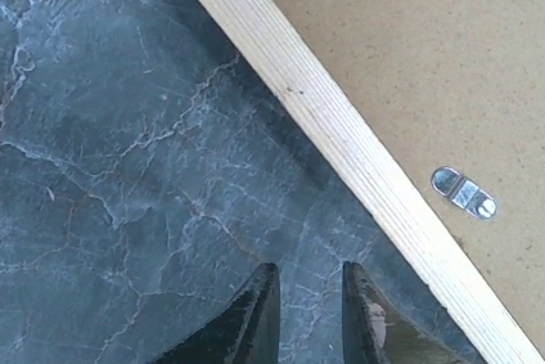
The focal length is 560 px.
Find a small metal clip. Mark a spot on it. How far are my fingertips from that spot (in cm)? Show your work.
Where the fingertips would meet: at (308, 274), depth ≈ 14.9 cm
Small metal clip: at (453, 184), depth ≈ 16.4 cm
Ahead = object depth − fingertip depth = 16.4 − 14.9 = 1.5 cm
Right of the fingertips ≈ 4.2 cm
Down from the fingertips ≈ -2.5 cm
Straight-line distance = √(ahead² + right² + down²) = √(1.5² + 4.2² + (-2.5)²) = 5.1 cm
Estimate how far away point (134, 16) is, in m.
0.153
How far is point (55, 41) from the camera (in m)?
0.152
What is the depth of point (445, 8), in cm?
15.2
